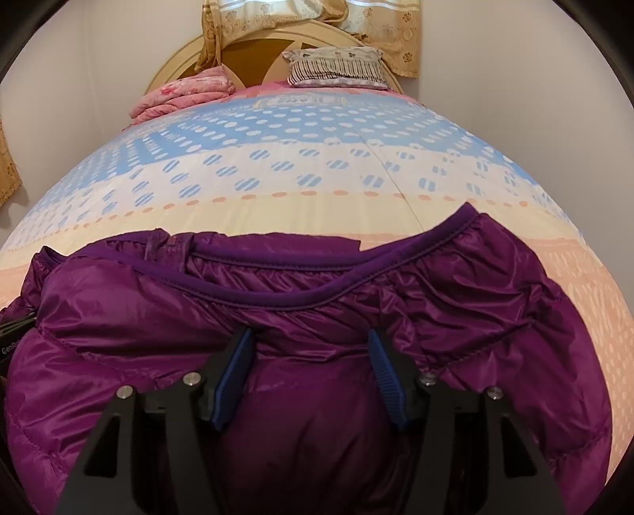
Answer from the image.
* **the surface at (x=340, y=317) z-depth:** 11.2 centimeters.
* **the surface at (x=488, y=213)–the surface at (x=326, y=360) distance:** 25.5 centimeters.
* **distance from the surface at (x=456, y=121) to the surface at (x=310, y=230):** 193.3 centimeters.
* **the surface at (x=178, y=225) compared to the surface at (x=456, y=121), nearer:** The surface at (x=178, y=225).
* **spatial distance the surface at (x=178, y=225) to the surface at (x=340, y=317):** 19.0 centimeters.
